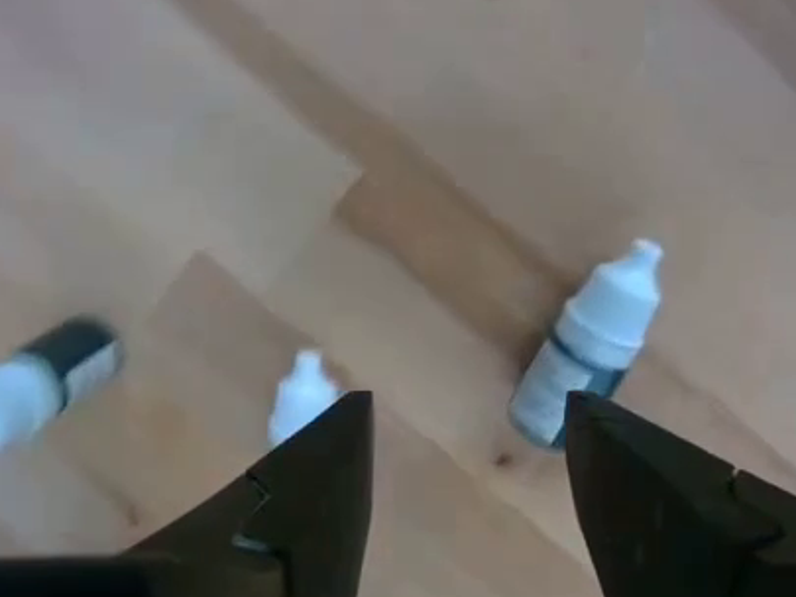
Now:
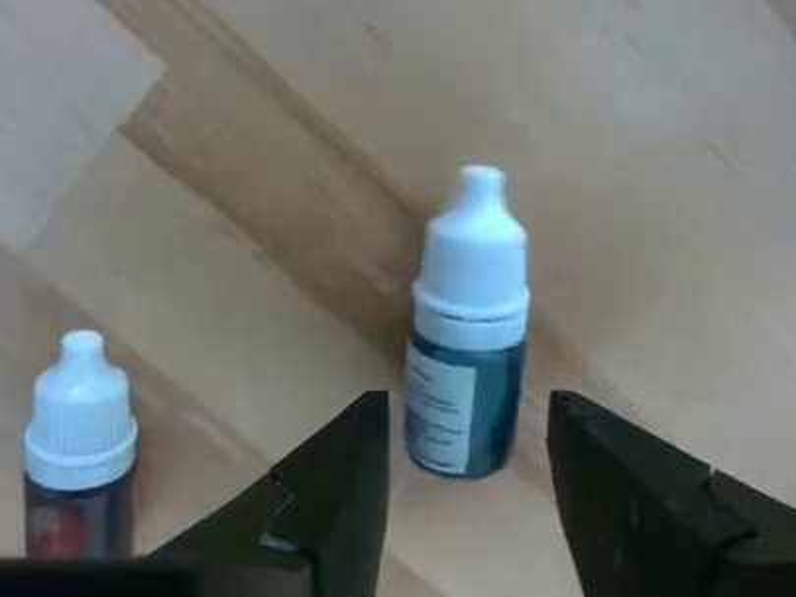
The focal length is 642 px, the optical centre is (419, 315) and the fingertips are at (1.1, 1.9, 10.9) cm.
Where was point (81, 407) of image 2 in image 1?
[307, 402]
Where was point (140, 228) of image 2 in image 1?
[345, 278]
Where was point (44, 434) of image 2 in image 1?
[285, 421]
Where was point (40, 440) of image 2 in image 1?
[282, 425]
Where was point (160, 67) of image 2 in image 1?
[359, 171]
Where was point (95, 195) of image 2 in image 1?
[314, 256]
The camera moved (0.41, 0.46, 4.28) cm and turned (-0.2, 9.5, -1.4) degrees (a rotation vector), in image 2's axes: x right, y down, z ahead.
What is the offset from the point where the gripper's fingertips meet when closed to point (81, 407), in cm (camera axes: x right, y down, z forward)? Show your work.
Same point in image 1: (307, 402)
Lens distortion: small
Without the rotation = (307, 402) rotated by (0.2, -9.5, 1.4) degrees = (191, 399)
Parallax in x = 191 - 81 = 110 px
Pixels from centre = 191 - 419 = -228 px
Depth = (focal length * move right - pixels from centre * move ahead) / parallax = (642 * 0.41 - (-228) * 4.28) / 110 = (263.22 - (-975.84)) / 110 = 1239.06 / 110 = 11.3 cm
Right of the camera = (x - centre x) * depth / focal length = (81 - 419) * 11.3 / 642 = -5.9 cm
Down from the camera = (y - centre y) * depth / focal length = (407 - 315) * 11.3 / 642 = 1.6 cm
From the fingertips = (right, down, depth) - fingertips = (-5.9, 1.6, 11.3) - (1.1, 1.9, 10.9) = (-7.0, -0.3, 0.4) cm
Between the fingers? no
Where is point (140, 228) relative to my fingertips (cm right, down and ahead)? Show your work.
Same point in image 1: (345, 278)
Lens distortion: small
Without the rotation = (345, 278) rotated by (0.2, -9.5, 1.4) degrees = (235, 271)
Parallax in x = 235 - 140 = 95 px
Pixels from centre = 235 - 419 = -184 px
Depth = (focal length * move right - pixels from centre * move ahead) / parallax = (642 * 0.41 - (-184) * 4.28) / 95 = (263.22 - (-787.52)) / 95 = 1050.74 / 95 = 11.1 cm
Right of the camera = (x - centre x) * depth / focal length = (140 - 419) * 11.1 / 642 = -4.8 cm
Down from the camera = (y - centre y) * depth / focal length = (228 - 315) * 11.1 / 642 = -1.5 cm
From the fingertips = (right, down, depth) - fingertips = (-4.8, -1.5, 11.1) - (1.1, 1.9, 10.9) = (-5.9, -3.4, 0.2) cm
Between the fingers? no
